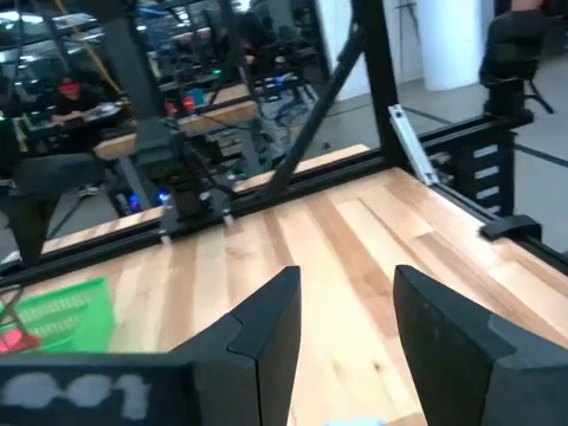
Question: Distance of the surface at [460, 76] from the lens? Tell me briefly.
Answer: It's roughly 427 cm from the lens.

Question: Measure how far the surface at [128, 178] and the surface at [218, 289] are from each other. Tell me briefly.
Answer: It's about 160 cm.

Question: Compute the depth of the surface at [277, 302] in camera coordinates. Tell me briefly.
Answer: Roughly 8 cm from the viewpoint.

Question: Looking at this photo, is the surface at [218, 289] or the surface at [128, 178] farther from where the picture was taken? Tell me briefly.
Answer: The surface at [128, 178] is the farther one.

